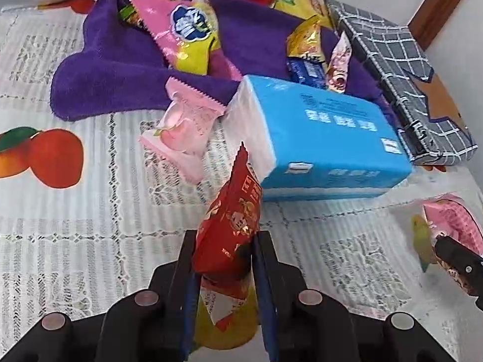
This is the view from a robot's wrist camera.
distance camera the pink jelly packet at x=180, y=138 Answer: ~21.2cm.
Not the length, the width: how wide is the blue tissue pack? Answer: ~9.2cm.
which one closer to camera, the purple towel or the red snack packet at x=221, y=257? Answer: The red snack packet.
